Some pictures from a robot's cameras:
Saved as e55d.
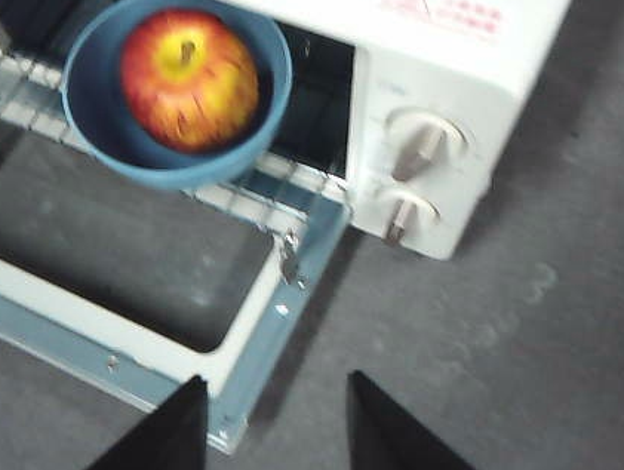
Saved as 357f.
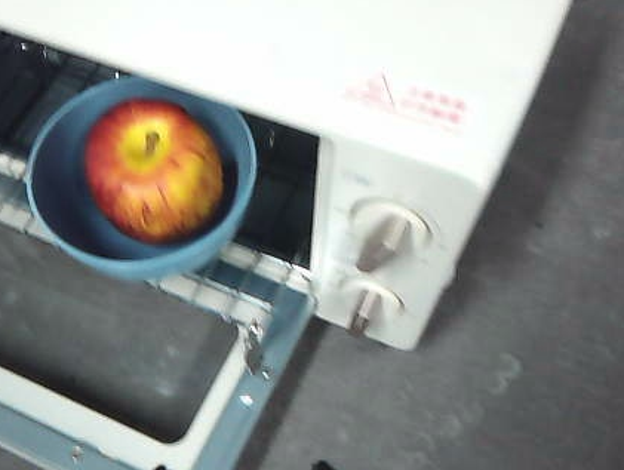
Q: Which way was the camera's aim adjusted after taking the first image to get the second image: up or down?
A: up
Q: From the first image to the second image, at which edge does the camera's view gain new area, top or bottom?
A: top
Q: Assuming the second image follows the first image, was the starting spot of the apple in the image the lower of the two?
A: no
